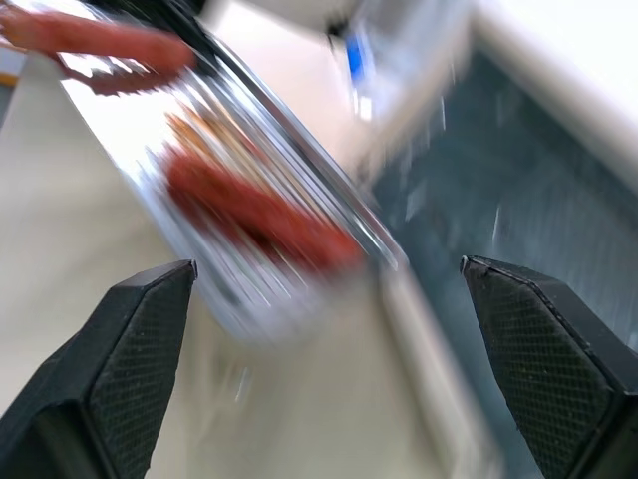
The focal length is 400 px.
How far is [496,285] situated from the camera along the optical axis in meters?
0.09

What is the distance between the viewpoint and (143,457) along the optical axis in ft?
0.23

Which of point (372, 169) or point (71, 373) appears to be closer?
point (71, 373)

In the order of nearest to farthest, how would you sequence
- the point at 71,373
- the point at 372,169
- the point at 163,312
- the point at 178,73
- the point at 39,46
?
1. the point at 71,373
2. the point at 163,312
3. the point at 39,46
4. the point at 178,73
5. the point at 372,169

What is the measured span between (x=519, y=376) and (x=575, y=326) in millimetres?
19

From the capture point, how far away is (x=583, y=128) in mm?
202

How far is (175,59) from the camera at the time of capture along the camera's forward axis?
0.21 meters

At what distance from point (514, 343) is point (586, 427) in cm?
2.1

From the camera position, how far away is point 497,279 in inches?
3.43

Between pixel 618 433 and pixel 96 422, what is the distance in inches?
3.05

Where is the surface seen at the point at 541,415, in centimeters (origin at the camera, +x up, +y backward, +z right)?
(-3.3, -7.2, 4.2)

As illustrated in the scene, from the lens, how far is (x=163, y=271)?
0.288 ft

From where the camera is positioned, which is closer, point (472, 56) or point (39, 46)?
point (39, 46)

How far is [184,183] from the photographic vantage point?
0.17 meters

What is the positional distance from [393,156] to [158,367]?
278 mm

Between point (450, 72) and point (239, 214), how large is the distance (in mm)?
196

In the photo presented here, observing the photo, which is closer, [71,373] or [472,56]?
[71,373]

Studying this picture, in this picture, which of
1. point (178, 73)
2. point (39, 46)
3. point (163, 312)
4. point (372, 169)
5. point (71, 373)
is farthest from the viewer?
point (372, 169)

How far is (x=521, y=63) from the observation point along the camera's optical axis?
0.22 m

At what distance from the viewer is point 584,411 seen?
6.2 centimetres

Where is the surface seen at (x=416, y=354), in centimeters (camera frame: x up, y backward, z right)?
(-7.6, -26.1, 6.8)

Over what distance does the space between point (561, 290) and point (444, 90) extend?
24.7 cm

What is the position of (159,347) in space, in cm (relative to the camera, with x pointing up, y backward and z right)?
(-2.2, -7.9, -3.1)
